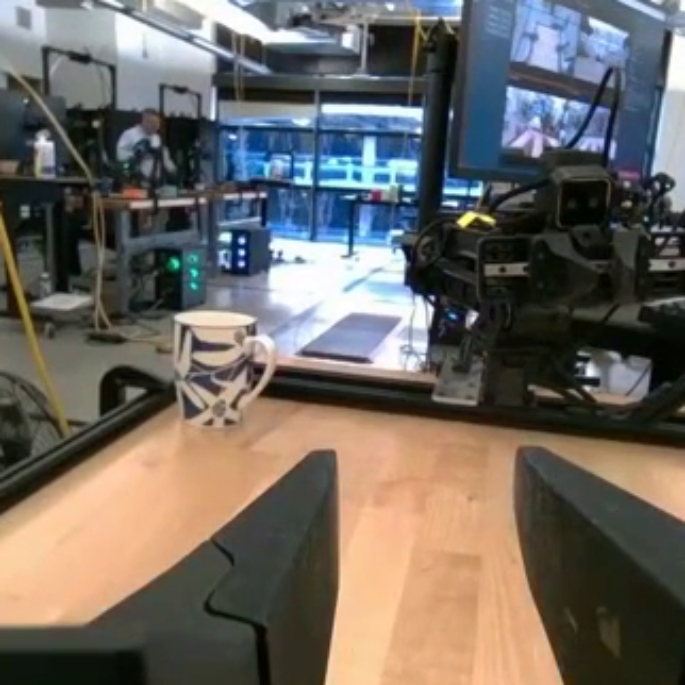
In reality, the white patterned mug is 4.0 inches wide.
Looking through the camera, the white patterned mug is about 26.2 inches away.
